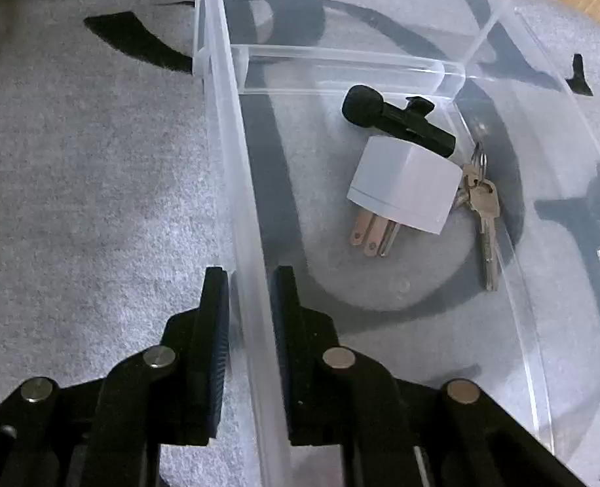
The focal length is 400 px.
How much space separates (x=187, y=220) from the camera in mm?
156

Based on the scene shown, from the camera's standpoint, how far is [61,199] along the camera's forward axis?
14.3 centimetres

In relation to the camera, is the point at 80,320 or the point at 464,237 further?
the point at 464,237

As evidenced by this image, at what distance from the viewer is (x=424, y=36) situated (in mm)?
185

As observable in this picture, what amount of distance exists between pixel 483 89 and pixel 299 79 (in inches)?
4.18

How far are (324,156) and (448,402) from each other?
0.14 meters

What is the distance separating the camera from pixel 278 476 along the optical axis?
66 millimetres

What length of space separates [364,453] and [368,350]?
3.89 inches

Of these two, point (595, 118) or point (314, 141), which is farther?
point (595, 118)

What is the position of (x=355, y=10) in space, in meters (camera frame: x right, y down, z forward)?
(0.029, -0.107, 0.163)

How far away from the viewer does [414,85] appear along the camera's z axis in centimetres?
21.2

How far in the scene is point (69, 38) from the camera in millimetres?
169

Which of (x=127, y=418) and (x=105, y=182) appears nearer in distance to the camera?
(x=127, y=418)

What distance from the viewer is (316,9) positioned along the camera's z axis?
0.523ft

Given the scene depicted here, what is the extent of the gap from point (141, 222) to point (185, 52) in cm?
9.8

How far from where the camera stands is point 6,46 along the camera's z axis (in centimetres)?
15.4

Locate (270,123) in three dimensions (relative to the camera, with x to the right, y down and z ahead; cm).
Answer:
(-1.3, -5.7, 18.3)
